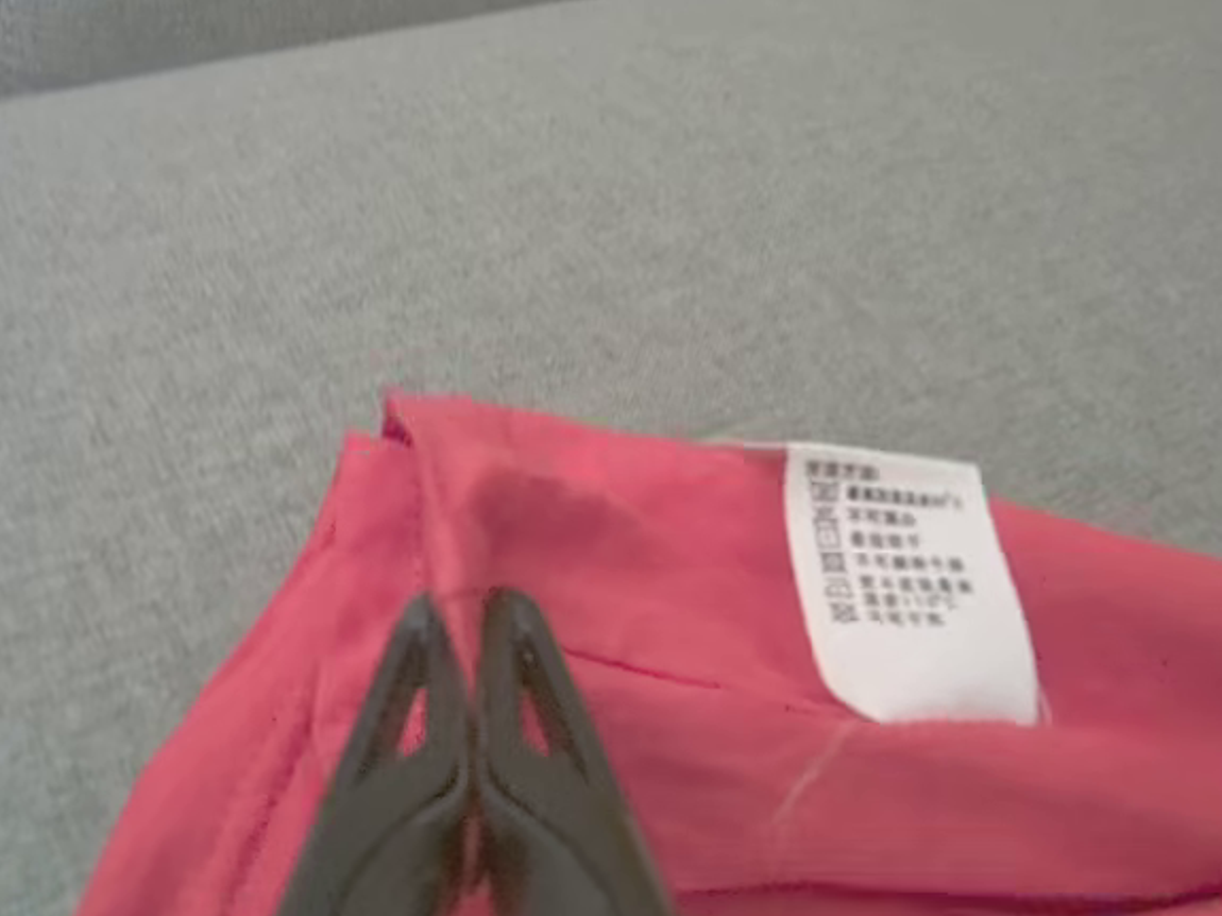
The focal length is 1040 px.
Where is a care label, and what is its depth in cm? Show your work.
Location: (910, 583)
Edges: (802, 605), (1006, 564)
Span in pixels = sqrt((1006 - 802)^2 + (605 - 564)^2) = 208 px
Physical span ≈ 2.8 cm
Distance from the camera = focal length * physical span / span in pixels = 1040 * 2.8 / 208 = 14.0 cm
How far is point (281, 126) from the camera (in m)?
0.226
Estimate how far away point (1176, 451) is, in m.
0.190
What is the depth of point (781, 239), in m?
0.214
